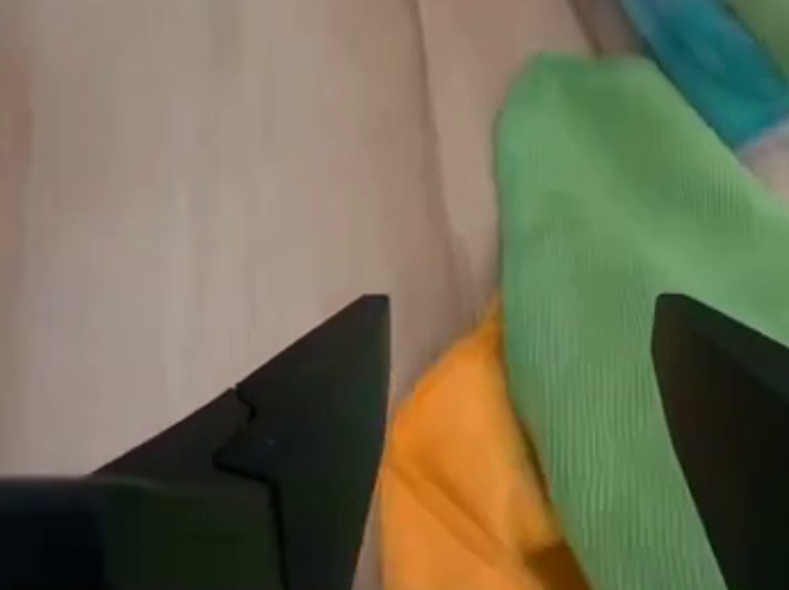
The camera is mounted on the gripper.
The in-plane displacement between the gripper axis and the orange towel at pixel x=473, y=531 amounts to 0.8 cm left and 9.6 cm down.
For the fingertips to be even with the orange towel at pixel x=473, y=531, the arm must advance 5.6 cm.
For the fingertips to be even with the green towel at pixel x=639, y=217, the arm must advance 13.8 cm.
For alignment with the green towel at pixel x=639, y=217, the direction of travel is right.
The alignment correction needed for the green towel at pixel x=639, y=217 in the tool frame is 5.0 cm right and 4.0 cm down.
